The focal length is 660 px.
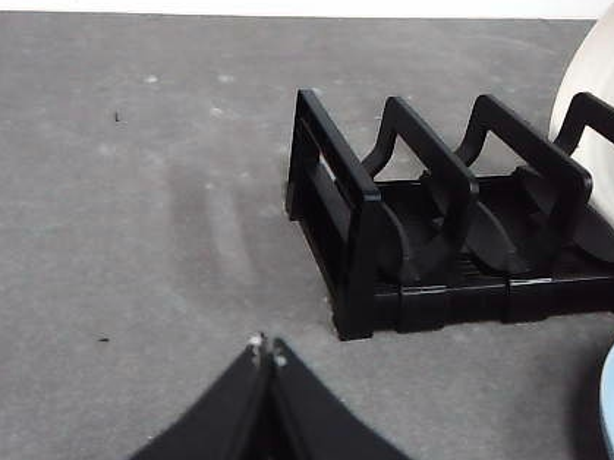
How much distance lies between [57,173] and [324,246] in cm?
18.2

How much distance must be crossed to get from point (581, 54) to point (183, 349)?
313mm

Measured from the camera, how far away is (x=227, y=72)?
58.9cm

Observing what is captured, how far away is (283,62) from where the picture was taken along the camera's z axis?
2.050 feet

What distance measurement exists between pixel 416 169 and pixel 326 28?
322 mm

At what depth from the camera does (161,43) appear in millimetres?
637

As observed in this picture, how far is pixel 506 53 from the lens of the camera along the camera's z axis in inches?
27.77

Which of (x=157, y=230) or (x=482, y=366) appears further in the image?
(x=157, y=230)

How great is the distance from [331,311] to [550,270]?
110 millimetres

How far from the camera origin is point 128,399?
26.9cm

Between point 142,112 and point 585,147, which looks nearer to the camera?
point 585,147

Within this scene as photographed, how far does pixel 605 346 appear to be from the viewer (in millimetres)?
332

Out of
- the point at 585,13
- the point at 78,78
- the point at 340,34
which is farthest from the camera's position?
the point at 585,13

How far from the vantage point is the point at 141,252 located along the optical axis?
1.154 ft

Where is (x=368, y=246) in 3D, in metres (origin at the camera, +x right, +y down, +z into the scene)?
(0.027, 0.007, 0.291)

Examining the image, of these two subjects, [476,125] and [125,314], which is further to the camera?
[476,125]

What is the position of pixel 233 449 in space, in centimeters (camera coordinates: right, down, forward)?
(-1.0, 2.9, 8.8)

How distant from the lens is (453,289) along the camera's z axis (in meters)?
0.321

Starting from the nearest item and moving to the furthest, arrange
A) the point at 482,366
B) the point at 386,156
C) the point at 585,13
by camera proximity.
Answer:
the point at 482,366 → the point at 386,156 → the point at 585,13

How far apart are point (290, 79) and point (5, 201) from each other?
0.955 feet

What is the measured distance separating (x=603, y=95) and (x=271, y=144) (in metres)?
0.215

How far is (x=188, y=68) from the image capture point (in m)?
0.590

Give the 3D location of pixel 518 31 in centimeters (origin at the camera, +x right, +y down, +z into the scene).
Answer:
(24.0, -22.7, 77.8)
